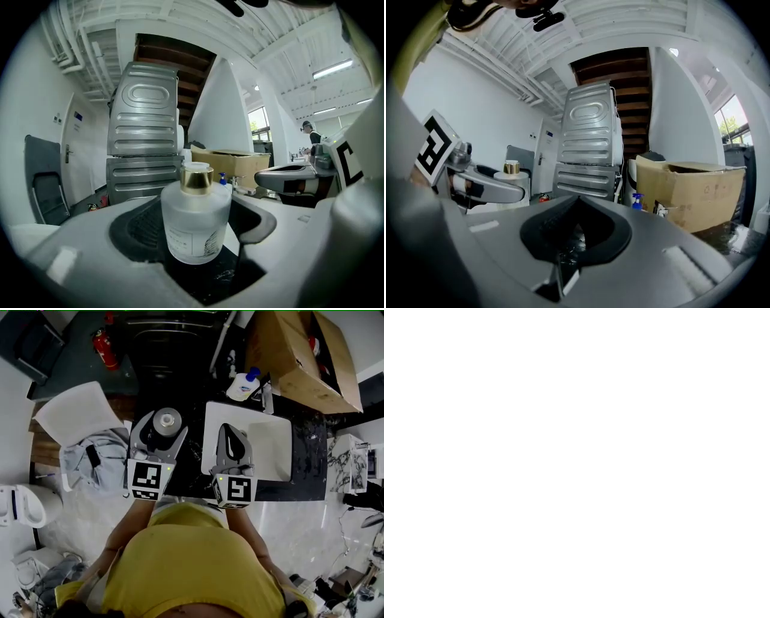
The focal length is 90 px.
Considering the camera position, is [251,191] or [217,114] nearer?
[251,191]

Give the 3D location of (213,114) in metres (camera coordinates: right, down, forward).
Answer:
(0.340, -0.655, 1.468)

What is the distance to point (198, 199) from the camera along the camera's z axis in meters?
0.060

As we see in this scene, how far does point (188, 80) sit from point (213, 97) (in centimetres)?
56.8

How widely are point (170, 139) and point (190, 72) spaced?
1.412 m

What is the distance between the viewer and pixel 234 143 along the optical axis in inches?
44.04

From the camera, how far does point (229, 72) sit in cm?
104.6

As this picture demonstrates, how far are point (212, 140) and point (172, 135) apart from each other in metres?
1.020

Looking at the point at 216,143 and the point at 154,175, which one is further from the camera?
the point at 216,143

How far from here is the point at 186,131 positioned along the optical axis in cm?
235.4

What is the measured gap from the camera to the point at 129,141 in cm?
50.1

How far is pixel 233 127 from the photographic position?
3.707 feet

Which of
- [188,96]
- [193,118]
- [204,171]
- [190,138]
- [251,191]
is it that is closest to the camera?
[204,171]

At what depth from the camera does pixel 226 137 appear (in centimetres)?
124.2

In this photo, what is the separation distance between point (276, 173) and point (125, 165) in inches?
26.29

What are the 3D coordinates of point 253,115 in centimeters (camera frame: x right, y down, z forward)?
(374.5, -230.9, 482.9)

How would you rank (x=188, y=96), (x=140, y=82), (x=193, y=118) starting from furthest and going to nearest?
(x=193, y=118) > (x=188, y=96) > (x=140, y=82)

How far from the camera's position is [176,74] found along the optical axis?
0.676 metres

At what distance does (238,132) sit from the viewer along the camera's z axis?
1.051 m

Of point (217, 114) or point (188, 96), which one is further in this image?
point (188, 96)

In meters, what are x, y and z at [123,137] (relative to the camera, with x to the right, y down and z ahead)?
(-0.440, -0.096, 0.483)

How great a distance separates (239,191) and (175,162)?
43.9 centimetres

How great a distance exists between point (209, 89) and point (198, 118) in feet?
2.088
